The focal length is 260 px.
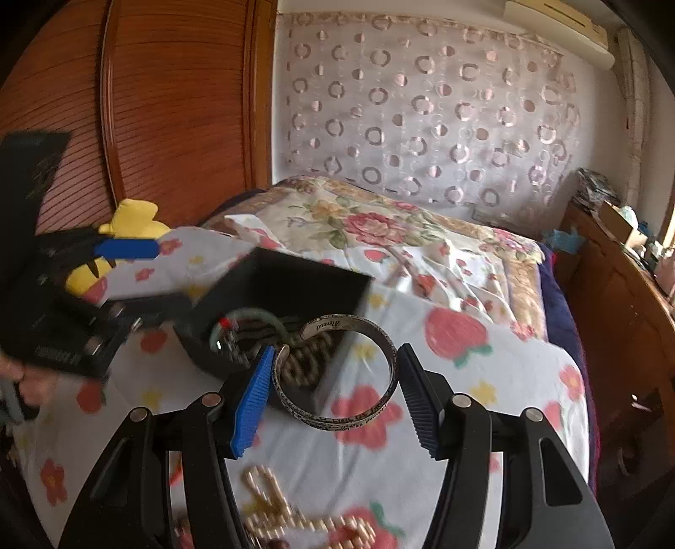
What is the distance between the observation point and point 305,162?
205.1 centimetres

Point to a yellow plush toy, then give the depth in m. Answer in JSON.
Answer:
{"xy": [135, 220], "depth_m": 0.518}

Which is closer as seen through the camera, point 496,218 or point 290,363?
point 290,363

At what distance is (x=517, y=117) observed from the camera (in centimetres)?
118.0

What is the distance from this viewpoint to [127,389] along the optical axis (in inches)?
6.89

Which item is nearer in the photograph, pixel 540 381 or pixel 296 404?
pixel 296 404

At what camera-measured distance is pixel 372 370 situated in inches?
8.83

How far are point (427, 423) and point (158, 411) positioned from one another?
218 millimetres

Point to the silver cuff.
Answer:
(379, 405)

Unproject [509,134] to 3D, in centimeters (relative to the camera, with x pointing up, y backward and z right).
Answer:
(104.9, -128.1, 120.8)

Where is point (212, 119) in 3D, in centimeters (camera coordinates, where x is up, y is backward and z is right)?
(69.8, -84.6, -52.6)

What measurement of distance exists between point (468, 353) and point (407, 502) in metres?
0.162

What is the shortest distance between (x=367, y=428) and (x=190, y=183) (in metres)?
1.087

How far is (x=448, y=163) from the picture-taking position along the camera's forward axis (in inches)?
64.09

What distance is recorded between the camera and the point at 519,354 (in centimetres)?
23.4

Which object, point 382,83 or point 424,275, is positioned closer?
point 424,275

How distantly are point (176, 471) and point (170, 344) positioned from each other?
0.133 meters

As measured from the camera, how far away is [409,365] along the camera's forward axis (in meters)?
0.098

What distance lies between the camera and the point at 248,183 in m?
1.235
